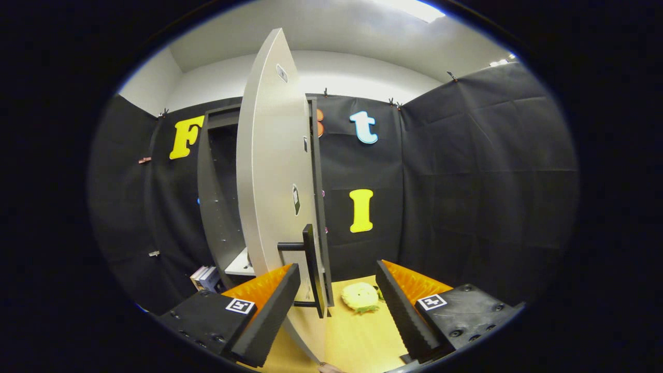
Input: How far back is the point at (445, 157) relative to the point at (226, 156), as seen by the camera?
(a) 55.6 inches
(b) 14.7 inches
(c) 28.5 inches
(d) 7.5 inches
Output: d
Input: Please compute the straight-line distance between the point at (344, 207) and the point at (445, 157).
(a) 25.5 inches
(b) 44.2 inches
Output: a
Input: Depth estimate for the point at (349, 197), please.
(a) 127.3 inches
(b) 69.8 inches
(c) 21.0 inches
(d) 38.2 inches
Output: d
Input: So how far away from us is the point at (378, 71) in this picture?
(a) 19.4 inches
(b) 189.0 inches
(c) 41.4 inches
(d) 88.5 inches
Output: c
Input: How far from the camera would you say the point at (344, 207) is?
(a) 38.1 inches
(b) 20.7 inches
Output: a
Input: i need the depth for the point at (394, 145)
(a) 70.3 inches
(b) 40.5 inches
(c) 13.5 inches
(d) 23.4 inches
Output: b
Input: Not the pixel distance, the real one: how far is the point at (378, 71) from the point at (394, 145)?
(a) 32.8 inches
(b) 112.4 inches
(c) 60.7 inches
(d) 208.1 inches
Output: a
